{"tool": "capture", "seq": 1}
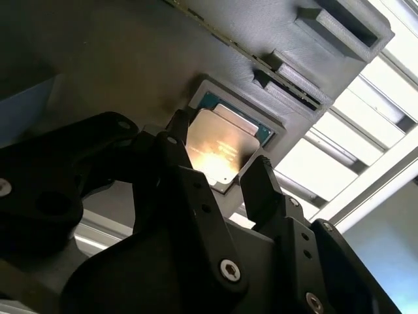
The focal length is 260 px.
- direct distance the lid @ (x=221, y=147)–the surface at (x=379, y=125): 11.0 cm.
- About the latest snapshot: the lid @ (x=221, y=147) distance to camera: 15.1 cm.
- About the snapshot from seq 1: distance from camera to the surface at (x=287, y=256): 8.0 cm.
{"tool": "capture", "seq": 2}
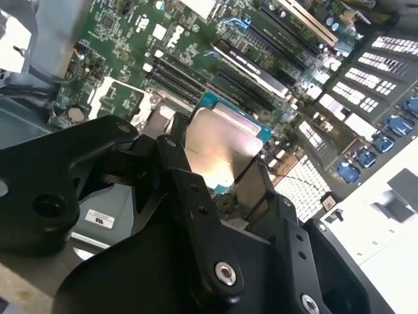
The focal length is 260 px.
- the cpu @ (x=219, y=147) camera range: 13.9 cm.
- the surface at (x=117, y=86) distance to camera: 32.7 cm.
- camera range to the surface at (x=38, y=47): 31.5 cm.
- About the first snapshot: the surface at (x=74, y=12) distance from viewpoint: 12.8 cm.
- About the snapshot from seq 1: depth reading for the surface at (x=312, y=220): 21.4 cm.
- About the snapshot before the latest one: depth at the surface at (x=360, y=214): 20.9 cm.
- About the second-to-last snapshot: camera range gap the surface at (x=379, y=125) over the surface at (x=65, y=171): 9.9 cm.
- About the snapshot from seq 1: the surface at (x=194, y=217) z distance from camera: 7.2 cm.
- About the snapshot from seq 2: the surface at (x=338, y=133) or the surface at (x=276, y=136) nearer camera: The surface at (x=338, y=133).
